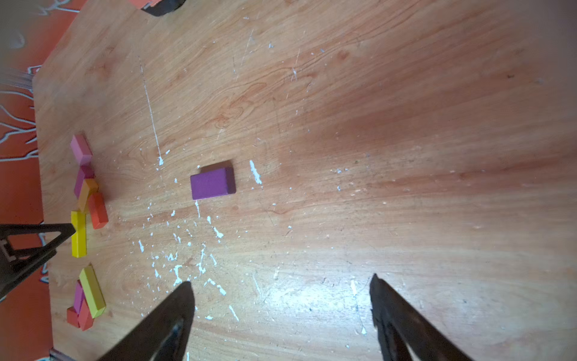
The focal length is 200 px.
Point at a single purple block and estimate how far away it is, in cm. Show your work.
Location: (212, 185)
Edge pixels: (210, 171), (215, 196)
Apparent size = sqrt((215 - 210)^2 + (196 - 171)^2) = 25 px
Physical size ≈ 2.8 cm
Depth = focal length * physical size / apparent size = 200 * 2.8 / 25 = 22.4 cm
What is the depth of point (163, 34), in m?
0.303
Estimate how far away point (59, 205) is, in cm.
51.0
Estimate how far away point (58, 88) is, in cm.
51.2
